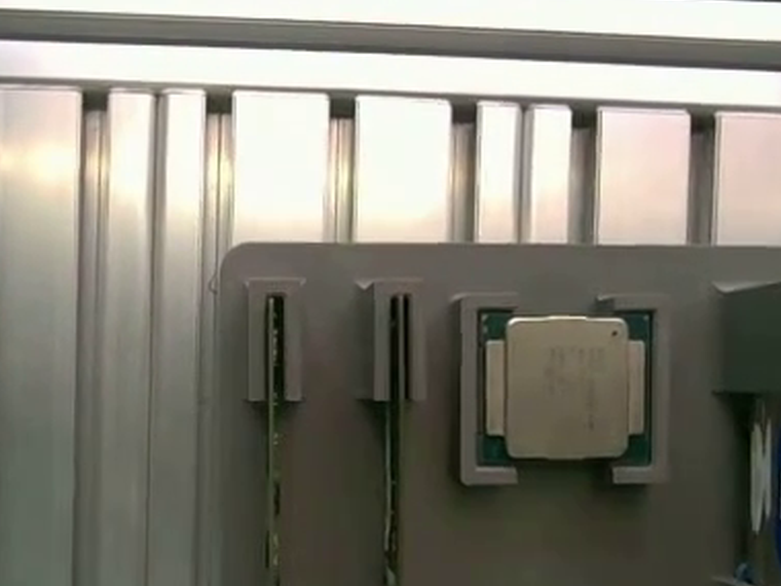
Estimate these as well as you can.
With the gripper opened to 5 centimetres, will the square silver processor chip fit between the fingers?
Yes.
